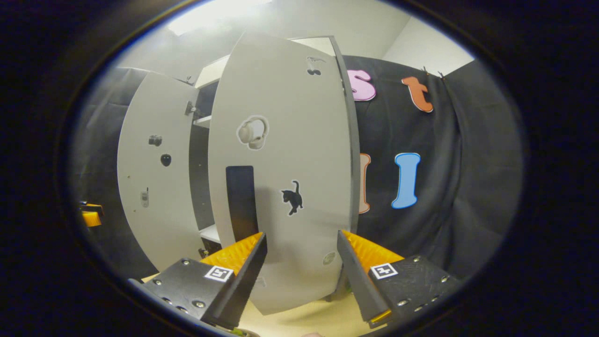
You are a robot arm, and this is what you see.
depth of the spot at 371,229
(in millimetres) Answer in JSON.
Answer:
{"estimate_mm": 622}
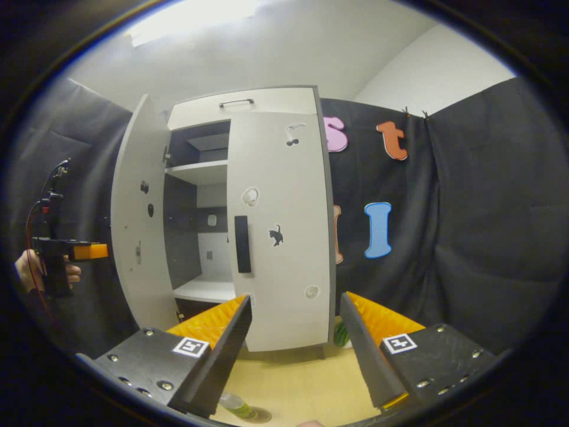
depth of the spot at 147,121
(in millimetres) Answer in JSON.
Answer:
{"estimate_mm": 360}
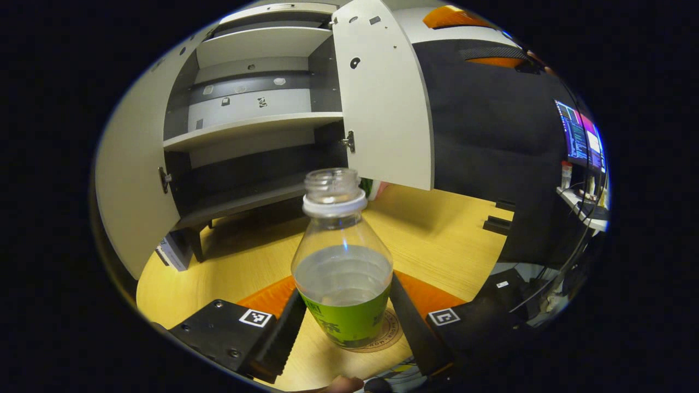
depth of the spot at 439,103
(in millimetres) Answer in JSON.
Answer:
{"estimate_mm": 743}
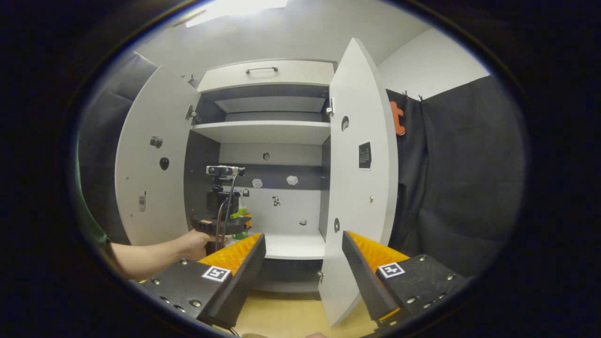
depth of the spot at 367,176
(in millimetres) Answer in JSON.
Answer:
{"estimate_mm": 189}
